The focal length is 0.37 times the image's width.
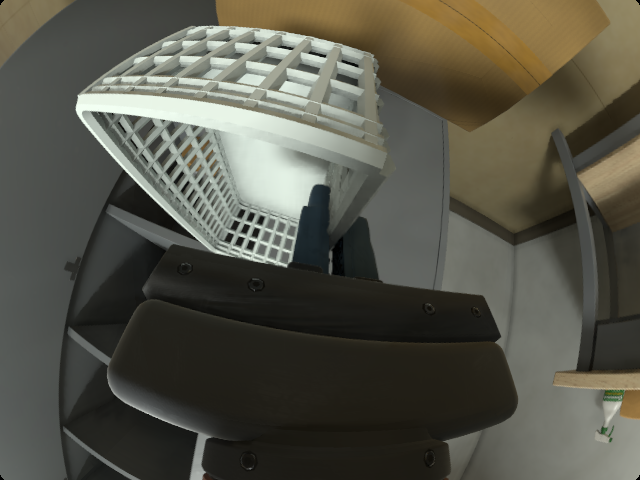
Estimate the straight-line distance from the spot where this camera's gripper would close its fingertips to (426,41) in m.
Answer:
0.215

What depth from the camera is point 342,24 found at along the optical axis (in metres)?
0.185

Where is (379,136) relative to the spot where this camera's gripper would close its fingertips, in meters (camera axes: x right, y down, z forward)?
(0.008, -0.001, -0.096)

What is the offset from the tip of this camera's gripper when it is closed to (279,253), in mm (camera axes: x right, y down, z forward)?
(-56, 42, 137)

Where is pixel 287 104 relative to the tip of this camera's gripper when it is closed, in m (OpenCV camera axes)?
(-0.016, -0.011, -0.094)

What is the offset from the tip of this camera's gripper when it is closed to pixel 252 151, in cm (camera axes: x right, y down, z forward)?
(-6.3, -4.8, 3.3)

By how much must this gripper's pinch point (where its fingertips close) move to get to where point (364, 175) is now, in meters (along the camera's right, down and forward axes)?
(0.004, 0.009, -0.093)

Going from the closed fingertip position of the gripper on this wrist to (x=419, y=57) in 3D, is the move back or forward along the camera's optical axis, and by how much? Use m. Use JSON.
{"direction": "forward", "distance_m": 0.046}

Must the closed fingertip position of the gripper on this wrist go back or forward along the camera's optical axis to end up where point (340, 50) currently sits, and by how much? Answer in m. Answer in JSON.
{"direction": "back", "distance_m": 0.073}

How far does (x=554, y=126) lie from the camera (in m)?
0.521

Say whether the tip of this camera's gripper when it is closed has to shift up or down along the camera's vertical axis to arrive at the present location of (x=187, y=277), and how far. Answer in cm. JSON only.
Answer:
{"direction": "down", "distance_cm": 3.5}

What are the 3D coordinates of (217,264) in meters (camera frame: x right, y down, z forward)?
(-0.028, 0.007, 0.062)

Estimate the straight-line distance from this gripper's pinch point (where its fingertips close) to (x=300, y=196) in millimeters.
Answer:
92

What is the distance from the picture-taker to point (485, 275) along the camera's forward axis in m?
1.128

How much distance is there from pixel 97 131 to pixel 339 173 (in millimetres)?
119

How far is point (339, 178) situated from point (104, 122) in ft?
0.386

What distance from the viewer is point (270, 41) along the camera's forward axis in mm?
72

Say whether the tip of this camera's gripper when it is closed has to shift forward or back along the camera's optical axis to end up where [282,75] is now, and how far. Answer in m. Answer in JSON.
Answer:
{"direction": "back", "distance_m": 0.089}

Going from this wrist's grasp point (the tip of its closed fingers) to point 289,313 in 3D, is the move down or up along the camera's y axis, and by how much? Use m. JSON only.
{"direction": "down", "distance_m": 0.043}

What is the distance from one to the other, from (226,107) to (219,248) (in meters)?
0.258
